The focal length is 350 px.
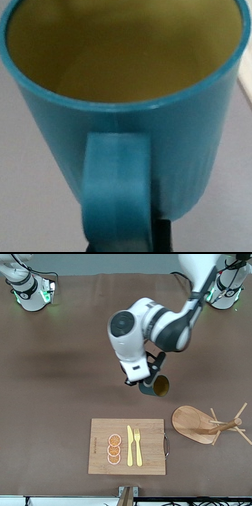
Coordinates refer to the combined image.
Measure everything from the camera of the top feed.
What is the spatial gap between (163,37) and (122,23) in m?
0.019

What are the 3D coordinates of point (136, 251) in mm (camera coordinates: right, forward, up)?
(3, 106, -38)

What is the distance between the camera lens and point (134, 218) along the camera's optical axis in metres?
0.093

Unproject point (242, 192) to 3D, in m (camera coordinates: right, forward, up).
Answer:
(0.122, 0.360, -0.070)

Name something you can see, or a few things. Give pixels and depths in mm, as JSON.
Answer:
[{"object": "cup", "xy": [125, 72], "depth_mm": 174}]

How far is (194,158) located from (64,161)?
0.148 ft

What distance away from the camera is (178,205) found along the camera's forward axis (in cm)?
14.9

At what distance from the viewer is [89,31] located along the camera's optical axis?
0.513 ft

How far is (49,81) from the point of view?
15.1 cm

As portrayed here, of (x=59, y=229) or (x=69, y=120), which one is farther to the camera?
(x=59, y=229)

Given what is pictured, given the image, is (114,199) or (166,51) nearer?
(114,199)

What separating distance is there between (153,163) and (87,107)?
3.3cm

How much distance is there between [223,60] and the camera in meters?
0.132

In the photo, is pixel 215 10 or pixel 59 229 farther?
pixel 59 229

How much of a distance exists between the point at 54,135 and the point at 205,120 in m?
0.047

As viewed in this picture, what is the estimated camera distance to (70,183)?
0.143 metres

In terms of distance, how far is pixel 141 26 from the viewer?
0.155m

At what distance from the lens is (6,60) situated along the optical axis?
0.108m
